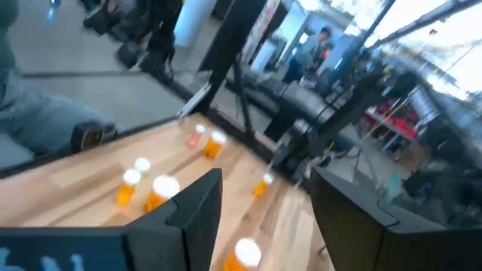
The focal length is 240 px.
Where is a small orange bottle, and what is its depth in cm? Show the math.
Location: (131, 177)
Opposite edges: (118, 204), (135, 170)
Apparent size = sqrt((135 - 118)^2 + (204 - 170)^2) = 38 px
Actual size ≈ 6.7 cm
Distance from the camera = focal length * actual size / apparent size = 240 * 6.7 / 38 = 42.3 cm
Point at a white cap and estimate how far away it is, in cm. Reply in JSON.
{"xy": [246, 248], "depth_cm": 39.5}
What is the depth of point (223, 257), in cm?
43.8
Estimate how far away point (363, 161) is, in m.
4.228
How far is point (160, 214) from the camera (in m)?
0.064
